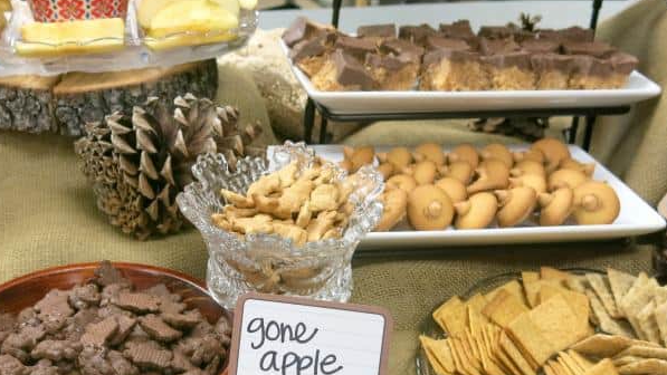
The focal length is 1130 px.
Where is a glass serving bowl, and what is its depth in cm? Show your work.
Pixel: (274, 249)
Endpoints: (182, 213), (354, 249)
Apparent size = sqrt((354 - 182)^2 + (249 - 213)^2) = 176 px
True size: about 13.4 cm
Distance = focal length * true size / apparent size = 1130 * 13.4 / 176 = 86.0 cm
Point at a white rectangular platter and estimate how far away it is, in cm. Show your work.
Pixel: (525, 231)
Endpoints: (361, 241), (659, 218)
Apparent size = sqrt((659 - 361)^2 + (241 - 218)^2) = 299 px
True size: about 26.3 cm
Distance = focal length * true size / apparent size = 1130 * 26.3 / 299 = 99.4 cm
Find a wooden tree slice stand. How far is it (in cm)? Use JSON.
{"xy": [70, 97], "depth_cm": 104.3}
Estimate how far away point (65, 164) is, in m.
1.079
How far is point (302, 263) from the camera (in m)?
0.837
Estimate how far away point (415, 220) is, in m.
0.985
